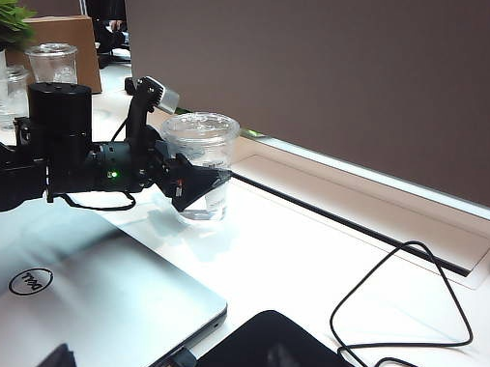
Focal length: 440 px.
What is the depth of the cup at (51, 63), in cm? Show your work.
Physical span ≈ 8.2 cm
Edge pixels: (30, 63), (74, 63)
Span in the image = 74 − 30 = 44 px
Depth = focal length × physical span / span in the image = 440 × 8.2 / 44 = 82.0 cm
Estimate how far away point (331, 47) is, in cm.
61.7
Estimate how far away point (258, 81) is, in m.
0.739
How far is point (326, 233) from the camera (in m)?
0.532
